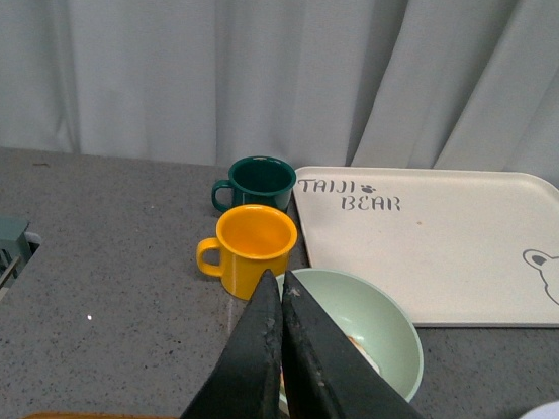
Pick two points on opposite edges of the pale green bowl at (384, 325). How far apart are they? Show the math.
Physical size ≈ 11.1 cm
Opposite edges: (328, 270), (421, 377)
Size in pixels = √((421 - 328)² + (377 - 270)²) = 142 px
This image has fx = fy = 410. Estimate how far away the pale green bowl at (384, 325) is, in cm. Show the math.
Distance from the camera = focal length × physical size / size in pixels = 410 × 11.1 / 142 = 32.0 cm
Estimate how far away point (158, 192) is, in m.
0.54
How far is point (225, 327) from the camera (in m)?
0.37
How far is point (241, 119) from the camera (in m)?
0.56
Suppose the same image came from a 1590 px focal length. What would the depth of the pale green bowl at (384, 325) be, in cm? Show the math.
Distance from the camera = focal length × physical size / size in pixels = 1590 × 11.1 / 142 = 124.3 cm
